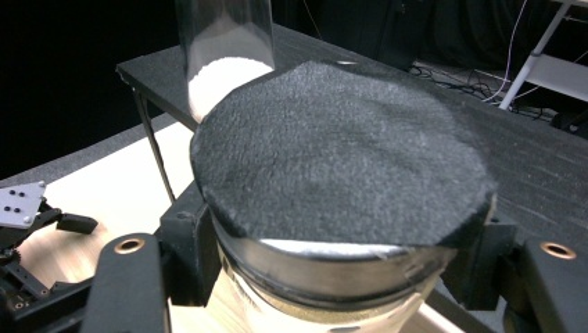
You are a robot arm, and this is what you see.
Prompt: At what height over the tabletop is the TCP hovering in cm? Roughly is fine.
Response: The fingertips are 5 centimeters off the tabletop.

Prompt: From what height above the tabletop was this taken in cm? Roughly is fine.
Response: The camera is 14 centimeters above the tabletop.

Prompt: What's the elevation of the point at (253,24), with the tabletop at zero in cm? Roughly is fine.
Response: Measured up from the tabletop, the point at (253,24) is at 8 centimeters.

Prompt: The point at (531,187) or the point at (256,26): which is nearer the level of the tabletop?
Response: Of the point at (531,187) and the point at (256,26), the point at (531,187) is lower.

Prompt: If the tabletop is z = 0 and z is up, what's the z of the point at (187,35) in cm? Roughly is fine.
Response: Relative to the tabletop, the height of the point at (187,35) is 7 centimeters.

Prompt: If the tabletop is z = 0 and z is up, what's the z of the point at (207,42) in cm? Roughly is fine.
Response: Measured up from the tabletop, the point at (207,42) is at 7 centimeters.

